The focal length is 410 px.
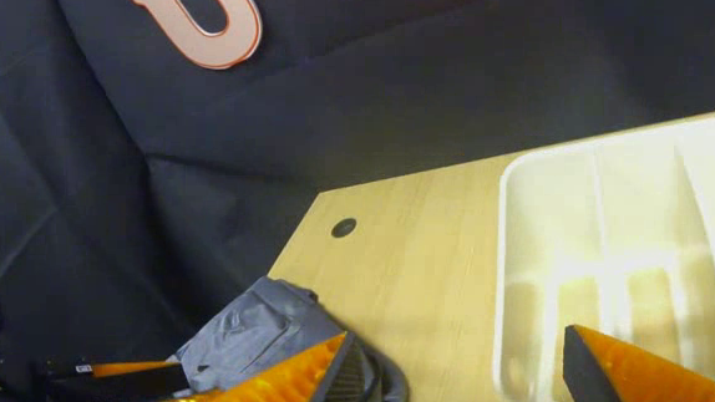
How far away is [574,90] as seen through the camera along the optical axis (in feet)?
1.764

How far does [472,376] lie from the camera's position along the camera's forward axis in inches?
15.67

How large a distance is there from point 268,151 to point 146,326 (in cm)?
74.1

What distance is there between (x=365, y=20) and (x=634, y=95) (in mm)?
455

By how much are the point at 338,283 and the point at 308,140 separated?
0.340 meters

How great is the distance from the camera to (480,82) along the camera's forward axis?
59.2 cm

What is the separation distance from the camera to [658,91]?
47.5 cm

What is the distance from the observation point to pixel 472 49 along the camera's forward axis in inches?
21.54

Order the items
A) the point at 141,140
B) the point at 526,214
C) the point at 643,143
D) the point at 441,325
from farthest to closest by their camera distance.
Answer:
the point at 141,140 → the point at 441,325 → the point at 526,214 → the point at 643,143

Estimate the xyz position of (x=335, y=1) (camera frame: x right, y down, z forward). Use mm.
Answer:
(-50, -346, 551)

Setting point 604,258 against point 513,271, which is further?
point 604,258

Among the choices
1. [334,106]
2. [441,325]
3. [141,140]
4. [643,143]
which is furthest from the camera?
[141,140]

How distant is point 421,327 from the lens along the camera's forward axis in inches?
19.70

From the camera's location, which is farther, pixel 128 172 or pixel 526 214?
pixel 128 172

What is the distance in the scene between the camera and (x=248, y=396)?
0.345 feet

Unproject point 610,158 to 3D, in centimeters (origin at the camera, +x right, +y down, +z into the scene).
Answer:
(23.0, -4.2, 30.9)

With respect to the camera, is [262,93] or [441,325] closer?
[441,325]

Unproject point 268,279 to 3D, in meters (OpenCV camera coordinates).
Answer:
(-0.167, 0.161, 0.706)

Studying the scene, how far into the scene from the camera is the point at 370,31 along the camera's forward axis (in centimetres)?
57.9

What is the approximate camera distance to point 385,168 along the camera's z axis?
2.676 ft

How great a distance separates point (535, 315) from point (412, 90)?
0.455 meters

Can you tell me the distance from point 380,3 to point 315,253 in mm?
532

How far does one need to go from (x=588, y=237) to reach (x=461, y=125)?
363mm
